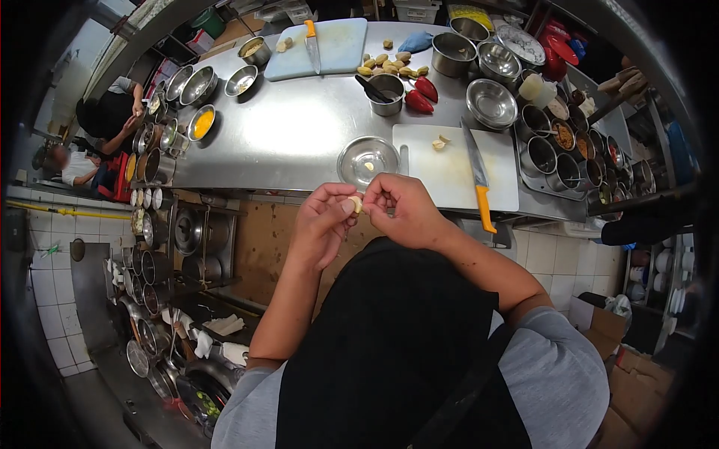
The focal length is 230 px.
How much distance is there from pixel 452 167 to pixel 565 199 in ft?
1.53

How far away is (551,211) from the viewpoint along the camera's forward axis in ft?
1.92

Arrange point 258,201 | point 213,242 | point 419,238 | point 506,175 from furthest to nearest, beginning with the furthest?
point 258,201 → point 213,242 → point 506,175 → point 419,238

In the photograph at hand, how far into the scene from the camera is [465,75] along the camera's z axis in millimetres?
643

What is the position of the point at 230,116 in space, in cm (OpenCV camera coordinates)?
(-53.7, -45.3, 77.3)

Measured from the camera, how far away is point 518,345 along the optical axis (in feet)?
0.55

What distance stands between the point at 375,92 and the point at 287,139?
32.8cm

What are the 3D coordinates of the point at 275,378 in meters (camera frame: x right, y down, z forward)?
(-0.096, 0.175, 0.207)

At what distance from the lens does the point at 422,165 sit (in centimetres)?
64.6

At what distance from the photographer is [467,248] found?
12.65 inches

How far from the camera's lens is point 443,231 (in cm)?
31.1

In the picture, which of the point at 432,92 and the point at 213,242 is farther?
the point at 213,242

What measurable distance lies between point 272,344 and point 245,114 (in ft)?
2.72

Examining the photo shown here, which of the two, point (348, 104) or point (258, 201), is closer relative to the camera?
point (348, 104)

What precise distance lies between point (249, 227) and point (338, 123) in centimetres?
127.1

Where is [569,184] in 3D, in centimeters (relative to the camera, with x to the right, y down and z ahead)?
(71.6, -13.8, 53.1)

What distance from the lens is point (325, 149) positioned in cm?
69.7

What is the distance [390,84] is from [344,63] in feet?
0.77

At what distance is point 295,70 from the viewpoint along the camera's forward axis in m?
0.70

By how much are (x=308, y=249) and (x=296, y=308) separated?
0.373 ft

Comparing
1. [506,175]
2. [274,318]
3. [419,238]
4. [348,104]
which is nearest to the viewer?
[419,238]

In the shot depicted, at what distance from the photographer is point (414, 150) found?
2.127ft
